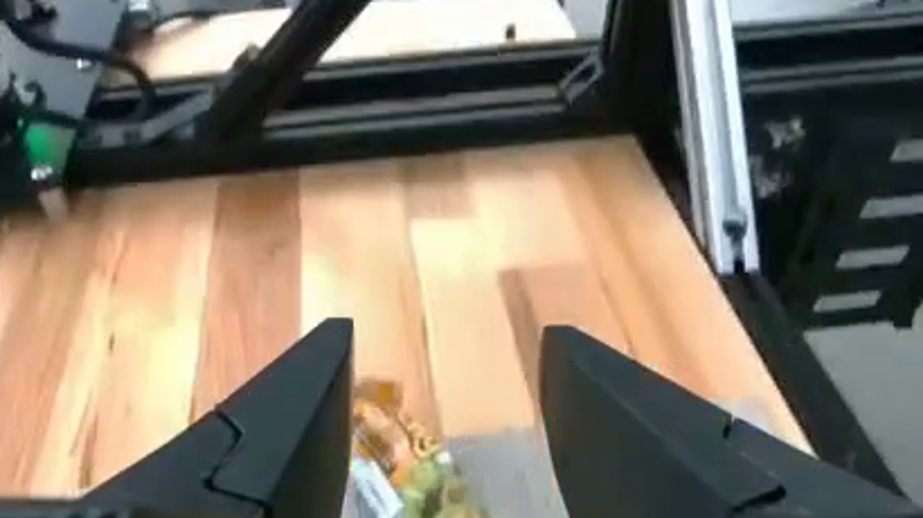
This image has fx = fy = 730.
In the tool frame, the up-or-down offset from the tool line to the tan-green wrapped granola bar at [433, 507] is 9.9 cm down.
The distance between the lens and the tan-green wrapped granola bar at [433, 507] is 22.3 cm.
